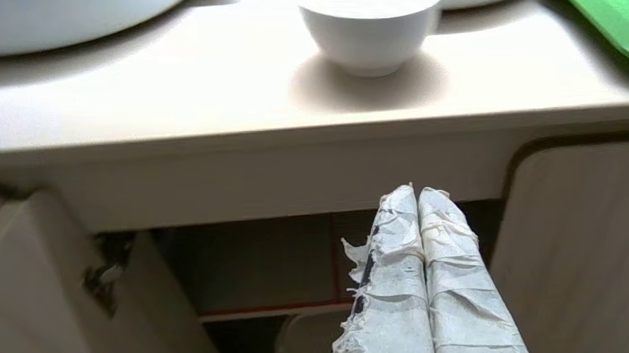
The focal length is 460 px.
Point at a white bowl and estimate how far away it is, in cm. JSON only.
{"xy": [364, 35], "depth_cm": 32.6}
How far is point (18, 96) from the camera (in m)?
0.370
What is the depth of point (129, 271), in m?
0.490
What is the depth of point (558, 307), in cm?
58.8
